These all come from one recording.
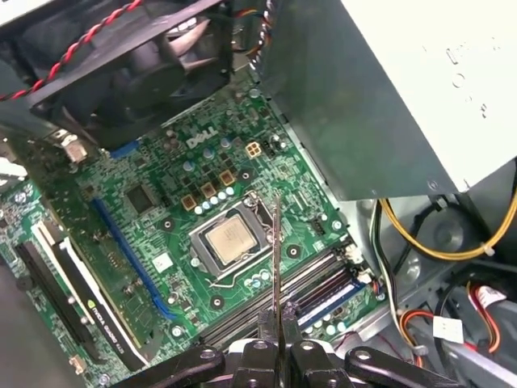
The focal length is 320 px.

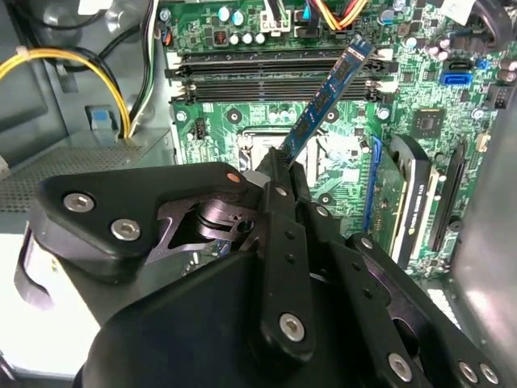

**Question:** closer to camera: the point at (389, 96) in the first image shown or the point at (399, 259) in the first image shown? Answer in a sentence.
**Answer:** The point at (389, 96) in the first image shown is closest.

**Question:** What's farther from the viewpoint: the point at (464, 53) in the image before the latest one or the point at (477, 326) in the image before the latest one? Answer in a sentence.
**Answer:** The farther one is the point at (477, 326) in the image before the latest one.

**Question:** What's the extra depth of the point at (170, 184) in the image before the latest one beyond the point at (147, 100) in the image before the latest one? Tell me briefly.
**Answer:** Something like 3.5 in.

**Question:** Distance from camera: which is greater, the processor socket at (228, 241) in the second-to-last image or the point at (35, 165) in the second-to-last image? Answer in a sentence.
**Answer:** It would be the processor socket at (228, 241) in the second-to-last image.

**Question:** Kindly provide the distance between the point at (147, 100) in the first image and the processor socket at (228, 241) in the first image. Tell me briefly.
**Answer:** Just about 5.0 in.

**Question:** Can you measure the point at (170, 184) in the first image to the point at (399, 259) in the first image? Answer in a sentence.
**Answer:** The distance is about 8.3 in.

